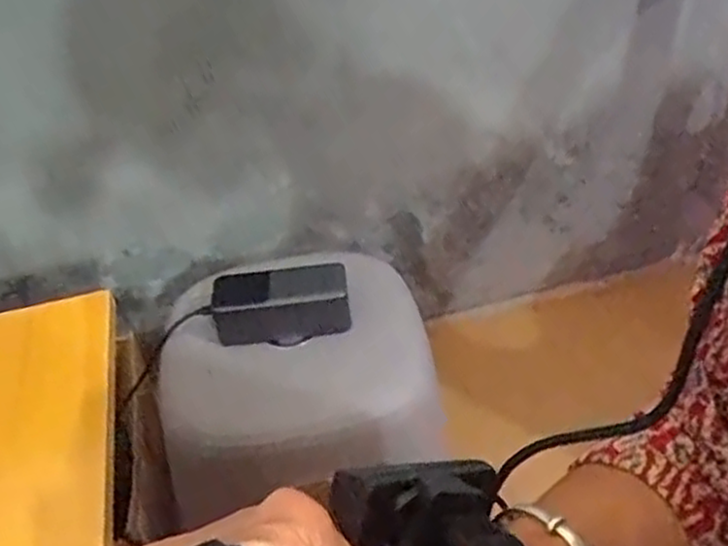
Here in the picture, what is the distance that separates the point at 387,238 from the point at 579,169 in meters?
0.288

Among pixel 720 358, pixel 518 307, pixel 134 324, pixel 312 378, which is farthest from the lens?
pixel 518 307

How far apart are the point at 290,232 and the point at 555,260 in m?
0.409

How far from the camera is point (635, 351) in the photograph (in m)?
1.229

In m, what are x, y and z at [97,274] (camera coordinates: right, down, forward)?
(-0.363, 0.002, 1.035)

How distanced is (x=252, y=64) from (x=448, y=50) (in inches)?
9.58

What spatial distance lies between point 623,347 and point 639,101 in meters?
0.408

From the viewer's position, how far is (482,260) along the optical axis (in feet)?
3.750

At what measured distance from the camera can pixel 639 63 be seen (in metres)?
1.002

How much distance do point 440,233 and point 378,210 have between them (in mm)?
102

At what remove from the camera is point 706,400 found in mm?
343

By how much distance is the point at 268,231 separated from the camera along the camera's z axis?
106.5cm

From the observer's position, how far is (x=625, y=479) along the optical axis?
0.346 metres

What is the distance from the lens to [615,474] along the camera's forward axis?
35.1 cm

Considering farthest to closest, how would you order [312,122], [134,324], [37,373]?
[134,324] → [312,122] → [37,373]

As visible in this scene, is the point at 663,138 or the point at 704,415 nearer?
the point at 704,415

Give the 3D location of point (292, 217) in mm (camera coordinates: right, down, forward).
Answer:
(-100, -78, 1062)

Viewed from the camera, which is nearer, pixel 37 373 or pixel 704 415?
pixel 704 415

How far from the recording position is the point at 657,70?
1.017m

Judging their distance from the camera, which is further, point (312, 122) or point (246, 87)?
point (312, 122)

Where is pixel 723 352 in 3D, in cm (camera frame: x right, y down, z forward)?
(15.8, 3.5, 33.4)

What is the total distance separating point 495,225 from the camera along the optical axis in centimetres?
110.5

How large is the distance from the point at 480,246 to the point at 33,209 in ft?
1.991
